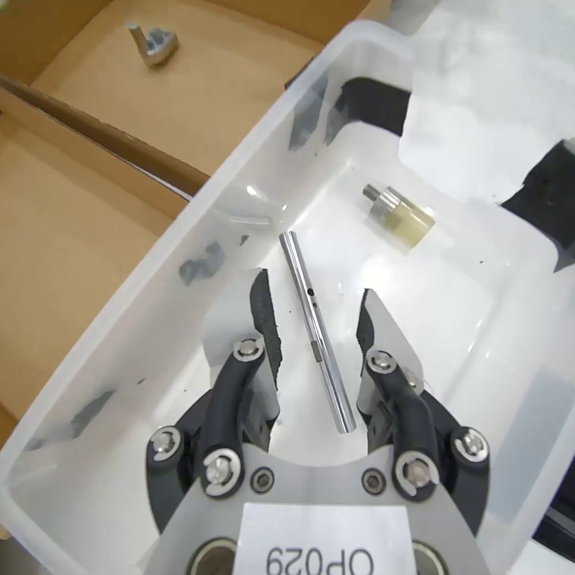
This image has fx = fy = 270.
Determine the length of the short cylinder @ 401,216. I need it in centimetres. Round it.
6 cm
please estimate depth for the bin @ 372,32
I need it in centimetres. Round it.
14 cm
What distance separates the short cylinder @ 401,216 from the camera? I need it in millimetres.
202 mm
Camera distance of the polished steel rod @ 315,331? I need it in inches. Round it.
8 in
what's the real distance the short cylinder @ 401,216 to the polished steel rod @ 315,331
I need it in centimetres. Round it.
11 cm
